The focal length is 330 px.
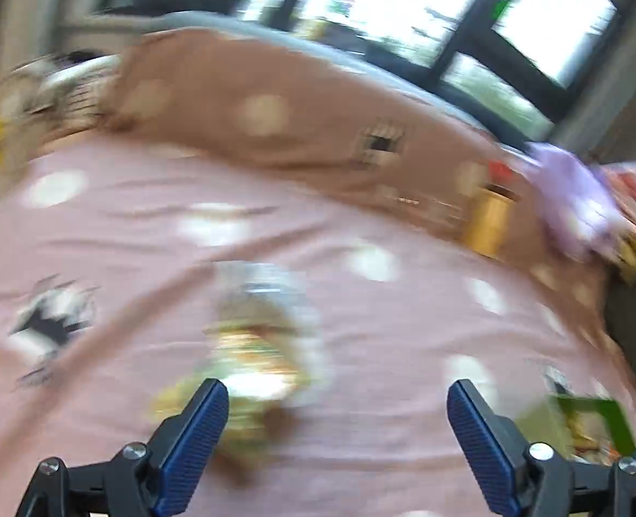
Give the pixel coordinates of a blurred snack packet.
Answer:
(260, 338)

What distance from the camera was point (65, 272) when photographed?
0.745 ft

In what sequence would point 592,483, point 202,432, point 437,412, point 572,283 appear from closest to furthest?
point 592,483, point 202,432, point 437,412, point 572,283

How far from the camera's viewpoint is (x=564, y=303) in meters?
0.619

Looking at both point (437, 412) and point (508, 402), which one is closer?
point (437, 412)

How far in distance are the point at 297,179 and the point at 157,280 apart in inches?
12.71

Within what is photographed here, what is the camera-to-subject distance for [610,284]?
0.712 metres

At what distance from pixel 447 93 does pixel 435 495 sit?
1342mm

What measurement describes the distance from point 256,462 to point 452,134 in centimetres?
59.5

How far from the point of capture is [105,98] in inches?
16.36

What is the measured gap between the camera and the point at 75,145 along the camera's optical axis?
14.26 inches

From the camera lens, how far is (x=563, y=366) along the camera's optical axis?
411 mm

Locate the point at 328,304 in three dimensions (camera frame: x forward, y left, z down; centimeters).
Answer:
(32.7, -1.0, 4.5)

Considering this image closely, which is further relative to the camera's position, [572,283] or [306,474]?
[572,283]

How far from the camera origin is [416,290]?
0.401 metres

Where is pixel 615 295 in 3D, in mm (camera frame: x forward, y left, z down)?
(681, -872, 81)

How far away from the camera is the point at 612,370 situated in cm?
51.2

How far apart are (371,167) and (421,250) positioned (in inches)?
6.71

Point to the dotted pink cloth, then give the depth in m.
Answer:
(395, 322), 0.343 m
